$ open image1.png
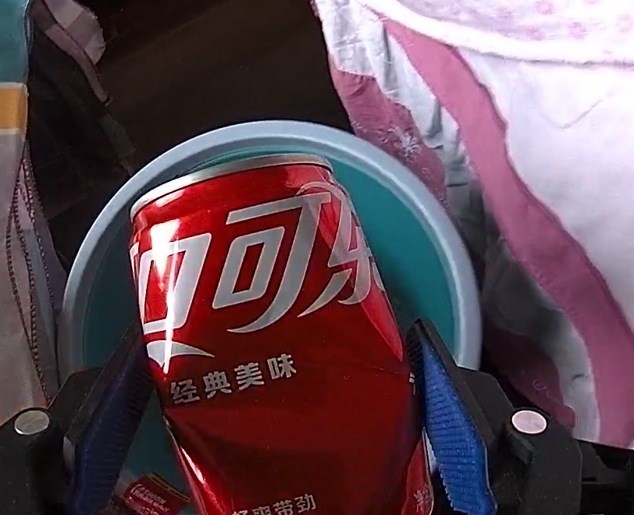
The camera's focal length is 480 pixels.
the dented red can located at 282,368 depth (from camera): 9.6 centimetres
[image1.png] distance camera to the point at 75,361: 25.0 centimetres
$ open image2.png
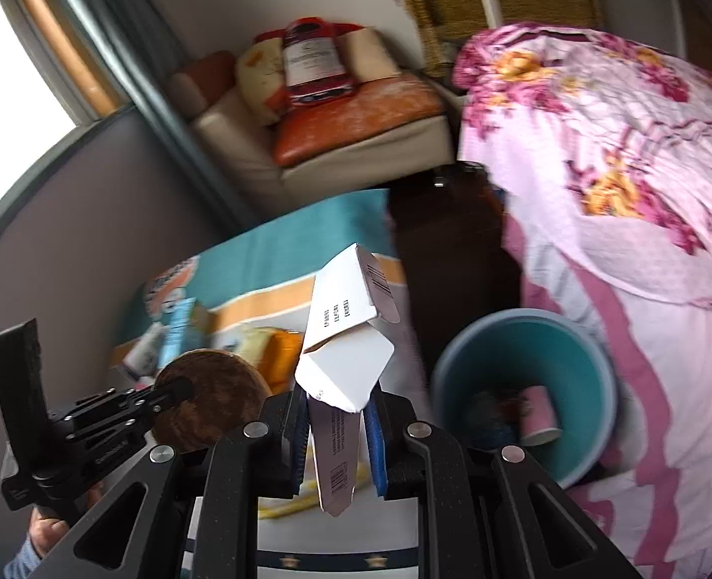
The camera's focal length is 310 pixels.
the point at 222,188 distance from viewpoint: 97.5 centimetres
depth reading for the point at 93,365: 48.3 centimetres
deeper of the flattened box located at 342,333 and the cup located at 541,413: the cup
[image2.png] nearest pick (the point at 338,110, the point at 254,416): the point at 254,416
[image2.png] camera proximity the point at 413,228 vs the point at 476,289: the point at 476,289
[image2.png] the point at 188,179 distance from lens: 99.2 centimetres
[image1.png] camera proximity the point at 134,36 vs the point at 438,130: the point at 438,130
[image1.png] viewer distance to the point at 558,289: 21.0 centimetres
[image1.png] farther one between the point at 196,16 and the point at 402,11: the point at 196,16
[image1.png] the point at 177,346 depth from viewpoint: 9.6 centimetres
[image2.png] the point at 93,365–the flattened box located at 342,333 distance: 71.1 centimetres
